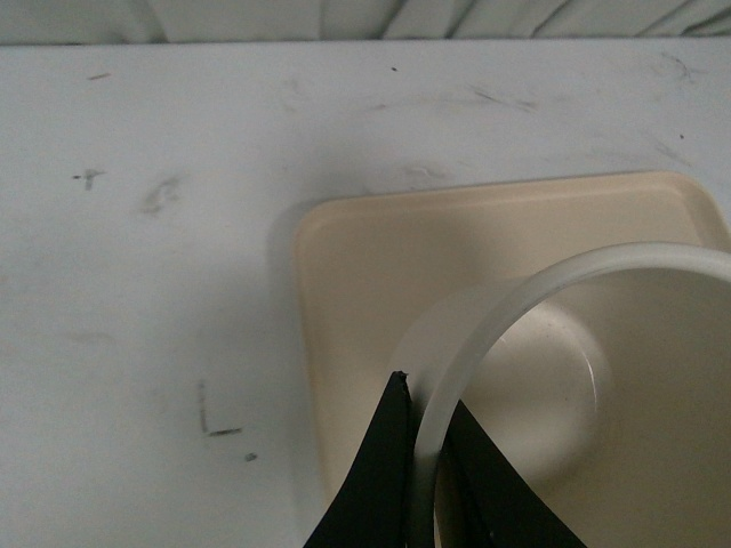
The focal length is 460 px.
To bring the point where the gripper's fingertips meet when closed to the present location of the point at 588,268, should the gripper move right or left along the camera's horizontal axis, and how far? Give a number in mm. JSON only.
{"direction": "right", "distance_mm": 29}

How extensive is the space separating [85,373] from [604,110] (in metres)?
0.41

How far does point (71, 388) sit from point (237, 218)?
13.1cm

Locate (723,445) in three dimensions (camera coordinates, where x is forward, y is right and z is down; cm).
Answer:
(12.1, 9.6, 4.4)

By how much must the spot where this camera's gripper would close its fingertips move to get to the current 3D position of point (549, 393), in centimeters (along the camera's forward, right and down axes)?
(5.2, 5.4, 1.7)

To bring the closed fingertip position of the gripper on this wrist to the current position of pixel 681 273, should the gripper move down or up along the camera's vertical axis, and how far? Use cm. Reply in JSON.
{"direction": "up", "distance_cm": 2.3}

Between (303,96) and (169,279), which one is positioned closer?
(169,279)

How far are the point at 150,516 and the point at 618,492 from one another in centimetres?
20.9

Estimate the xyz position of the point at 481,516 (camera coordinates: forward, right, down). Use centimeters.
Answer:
(6.2, 1.6, 3.2)

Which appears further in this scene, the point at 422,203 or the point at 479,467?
the point at 422,203

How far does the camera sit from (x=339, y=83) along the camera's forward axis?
1.100ft

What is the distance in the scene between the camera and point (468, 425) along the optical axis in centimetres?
8.0

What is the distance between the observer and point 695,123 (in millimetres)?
365

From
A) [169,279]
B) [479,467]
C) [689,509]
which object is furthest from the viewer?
[169,279]

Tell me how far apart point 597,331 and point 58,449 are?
0.834ft

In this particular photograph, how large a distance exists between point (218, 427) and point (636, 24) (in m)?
0.44

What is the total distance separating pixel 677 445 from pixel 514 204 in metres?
0.21

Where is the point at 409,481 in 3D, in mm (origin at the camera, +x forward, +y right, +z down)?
(73, 7, 32)

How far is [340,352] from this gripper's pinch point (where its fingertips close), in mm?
162

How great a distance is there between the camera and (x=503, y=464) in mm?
72

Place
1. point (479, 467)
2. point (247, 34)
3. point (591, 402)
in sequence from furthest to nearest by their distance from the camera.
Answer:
point (247, 34) → point (591, 402) → point (479, 467)

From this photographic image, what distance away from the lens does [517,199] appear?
0.31 metres

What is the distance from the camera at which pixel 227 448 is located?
23.8 centimetres

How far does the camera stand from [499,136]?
13.20 inches

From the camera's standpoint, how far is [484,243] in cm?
29.9

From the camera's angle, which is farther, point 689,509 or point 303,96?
point 303,96

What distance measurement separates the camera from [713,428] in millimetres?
123
